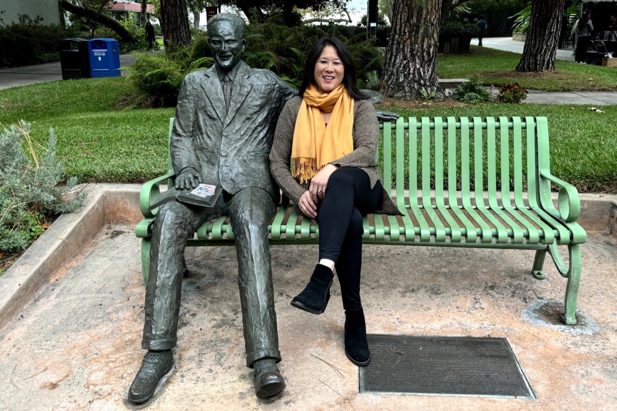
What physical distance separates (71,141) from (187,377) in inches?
175

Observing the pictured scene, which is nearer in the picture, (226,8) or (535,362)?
(535,362)

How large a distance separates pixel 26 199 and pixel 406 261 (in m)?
3.02

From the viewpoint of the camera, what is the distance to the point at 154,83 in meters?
9.02

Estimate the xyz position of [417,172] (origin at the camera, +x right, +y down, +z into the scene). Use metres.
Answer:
(1.02, -0.31, 4.94)

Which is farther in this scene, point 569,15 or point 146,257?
point 569,15

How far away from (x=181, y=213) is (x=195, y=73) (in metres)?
1.08

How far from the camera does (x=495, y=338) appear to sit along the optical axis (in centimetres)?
299

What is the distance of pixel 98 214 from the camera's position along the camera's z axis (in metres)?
4.62

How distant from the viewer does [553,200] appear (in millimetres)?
4469

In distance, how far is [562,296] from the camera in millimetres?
3500

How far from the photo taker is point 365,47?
9836 mm

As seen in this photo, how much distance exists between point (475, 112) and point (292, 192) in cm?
477

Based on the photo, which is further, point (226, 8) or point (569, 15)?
point (569, 15)

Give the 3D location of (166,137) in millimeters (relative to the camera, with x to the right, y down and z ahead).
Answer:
(-1719, -829, 6441)

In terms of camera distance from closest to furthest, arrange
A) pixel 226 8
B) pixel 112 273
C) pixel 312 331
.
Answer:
1. pixel 312 331
2. pixel 112 273
3. pixel 226 8

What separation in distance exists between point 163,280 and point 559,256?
2.51 meters

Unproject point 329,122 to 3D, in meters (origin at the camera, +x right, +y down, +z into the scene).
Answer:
(0.13, -0.53, 3.35)

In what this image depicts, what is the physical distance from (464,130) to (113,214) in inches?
123

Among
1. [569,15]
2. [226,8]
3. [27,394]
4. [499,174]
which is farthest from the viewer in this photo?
[569,15]

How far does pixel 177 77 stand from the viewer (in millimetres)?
8688

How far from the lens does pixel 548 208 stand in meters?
3.53

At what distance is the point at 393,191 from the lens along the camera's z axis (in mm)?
4684
